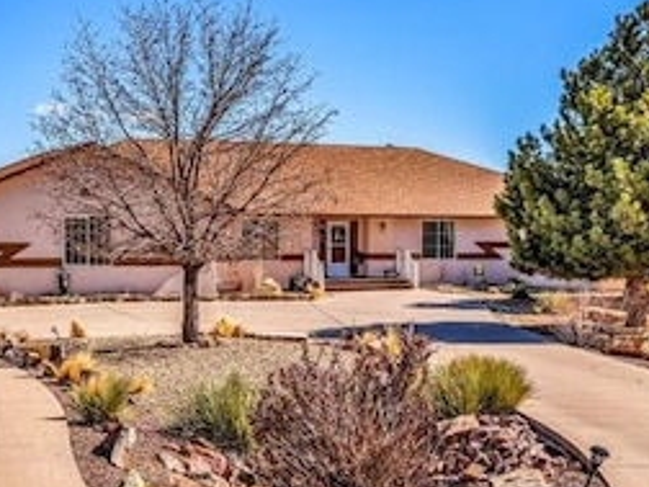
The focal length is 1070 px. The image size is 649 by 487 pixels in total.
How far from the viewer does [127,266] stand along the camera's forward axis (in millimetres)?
32060

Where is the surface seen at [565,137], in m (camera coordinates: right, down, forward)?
(4.93, -2.17, 22.10)

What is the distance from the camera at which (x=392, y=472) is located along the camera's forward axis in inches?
306

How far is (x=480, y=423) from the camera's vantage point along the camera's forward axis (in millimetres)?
11878

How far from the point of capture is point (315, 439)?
7784 millimetres

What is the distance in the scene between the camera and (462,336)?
21.6 m

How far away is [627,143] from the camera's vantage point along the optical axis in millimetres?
21180

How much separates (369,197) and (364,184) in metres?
1.16

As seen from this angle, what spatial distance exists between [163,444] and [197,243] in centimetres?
793

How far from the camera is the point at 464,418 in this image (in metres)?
11.9

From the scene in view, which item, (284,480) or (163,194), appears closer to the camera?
(284,480)

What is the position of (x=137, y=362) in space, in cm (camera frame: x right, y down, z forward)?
(-303, 192, 1725)

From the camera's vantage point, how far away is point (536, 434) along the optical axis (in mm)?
11645

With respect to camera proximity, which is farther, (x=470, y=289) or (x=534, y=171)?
(x=470, y=289)

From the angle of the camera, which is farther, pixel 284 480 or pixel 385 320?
pixel 385 320

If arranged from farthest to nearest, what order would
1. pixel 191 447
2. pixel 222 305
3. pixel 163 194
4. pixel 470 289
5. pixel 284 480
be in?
pixel 470 289 → pixel 222 305 → pixel 163 194 → pixel 191 447 → pixel 284 480

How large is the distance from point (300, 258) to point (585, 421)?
23.6 meters

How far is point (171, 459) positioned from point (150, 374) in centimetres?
553

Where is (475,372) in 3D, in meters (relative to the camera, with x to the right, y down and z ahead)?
(1.82, 1.56, 12.98)

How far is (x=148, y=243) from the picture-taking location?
1904cm

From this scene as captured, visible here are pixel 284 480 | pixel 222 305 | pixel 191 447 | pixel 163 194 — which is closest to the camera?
pixel 284 480

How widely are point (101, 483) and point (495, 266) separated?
1218 inches

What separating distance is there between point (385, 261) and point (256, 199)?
18285 millimetres
